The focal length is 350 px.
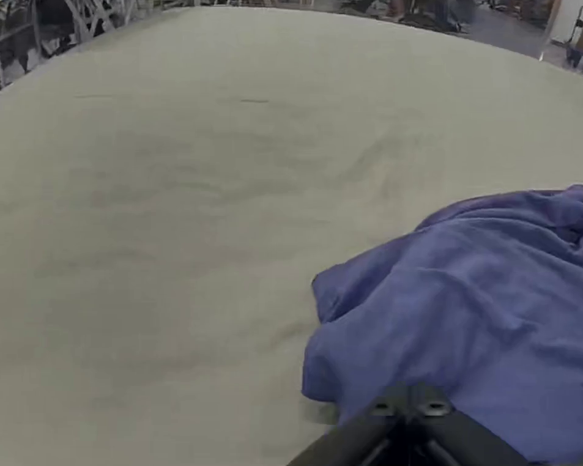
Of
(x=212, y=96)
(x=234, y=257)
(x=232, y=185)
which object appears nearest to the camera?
(x=234, y=257)

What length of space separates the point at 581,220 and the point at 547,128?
0.365 meters

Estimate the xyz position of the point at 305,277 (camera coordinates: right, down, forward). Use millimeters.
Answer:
(10, 34, 272)

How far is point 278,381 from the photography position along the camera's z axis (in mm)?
212

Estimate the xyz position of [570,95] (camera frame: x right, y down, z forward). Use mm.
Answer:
(748, -404, 697)

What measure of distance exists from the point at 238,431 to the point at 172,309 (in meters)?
0.103

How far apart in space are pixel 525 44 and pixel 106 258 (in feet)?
20.752

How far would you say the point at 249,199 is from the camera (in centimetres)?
34.2

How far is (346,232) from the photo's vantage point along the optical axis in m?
0.305

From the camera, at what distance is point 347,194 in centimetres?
34.4

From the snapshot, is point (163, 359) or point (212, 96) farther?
point (212, 96)

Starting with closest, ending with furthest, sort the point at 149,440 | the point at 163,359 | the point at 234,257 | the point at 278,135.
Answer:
1. the point at 149,440
2. the point at 163,359
3. the point at 234,257
4. the point at 278,135

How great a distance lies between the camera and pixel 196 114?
485mm

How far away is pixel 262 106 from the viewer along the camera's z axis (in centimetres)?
50.0

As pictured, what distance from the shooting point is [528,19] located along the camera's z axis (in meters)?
4.953

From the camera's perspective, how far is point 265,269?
278 mm

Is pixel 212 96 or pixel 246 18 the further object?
pixel 246 18

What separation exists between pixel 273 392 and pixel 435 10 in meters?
4.699

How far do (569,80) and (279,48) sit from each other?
0.971m

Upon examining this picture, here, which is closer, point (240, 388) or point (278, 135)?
point (240, 388)

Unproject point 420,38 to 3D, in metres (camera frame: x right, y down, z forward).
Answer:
(0.377, -0.638, 0.961)

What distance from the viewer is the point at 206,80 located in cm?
59.2

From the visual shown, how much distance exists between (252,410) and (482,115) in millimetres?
561
